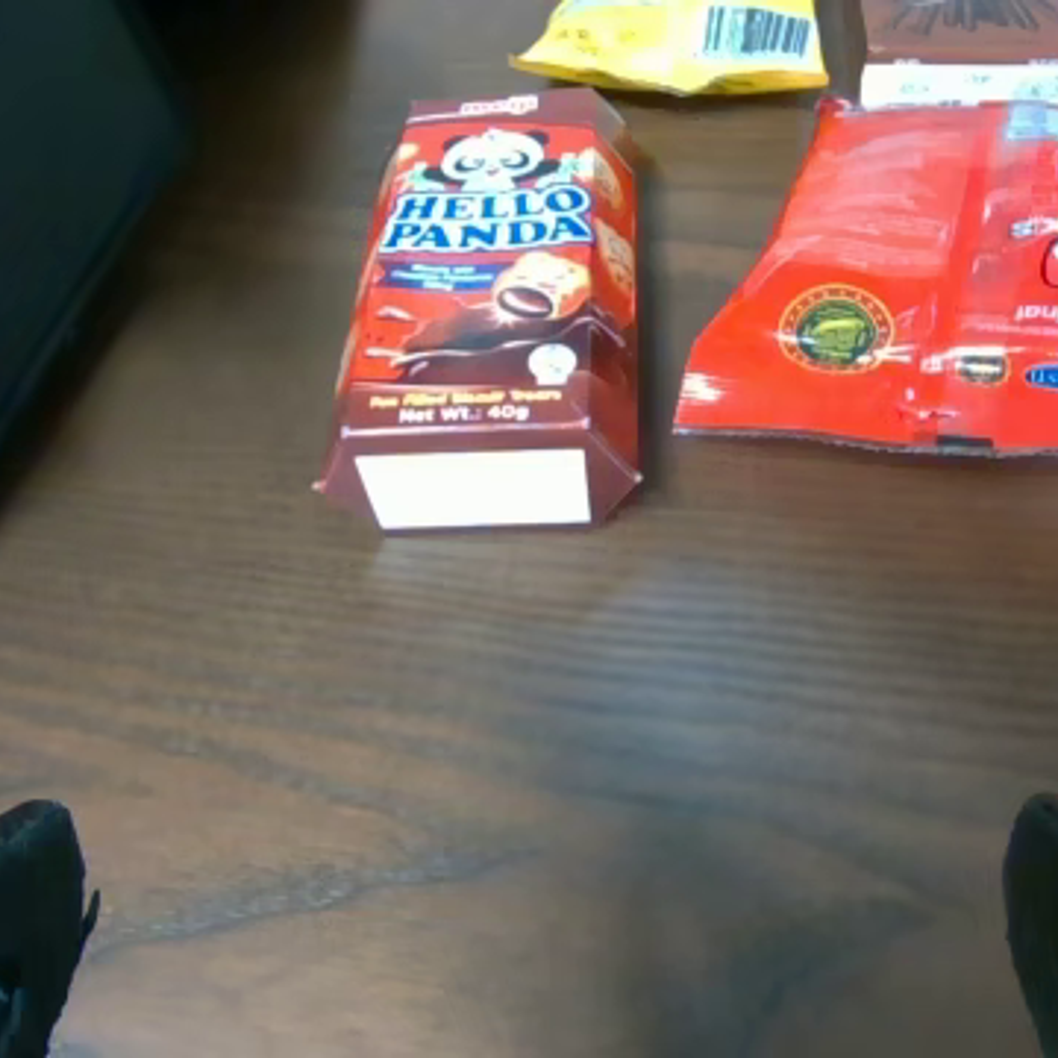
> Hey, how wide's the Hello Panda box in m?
0.071 m
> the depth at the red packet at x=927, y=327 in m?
0.230 m or so.
